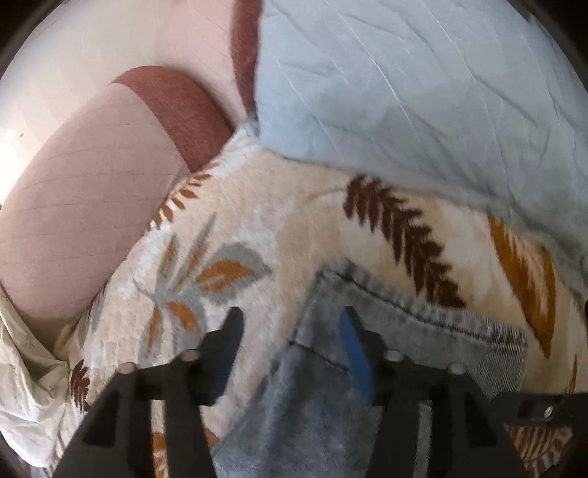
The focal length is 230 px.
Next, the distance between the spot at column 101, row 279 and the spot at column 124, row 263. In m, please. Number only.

0.066

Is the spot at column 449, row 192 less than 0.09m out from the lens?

no

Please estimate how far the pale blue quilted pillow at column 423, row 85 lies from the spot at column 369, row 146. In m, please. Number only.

0.084

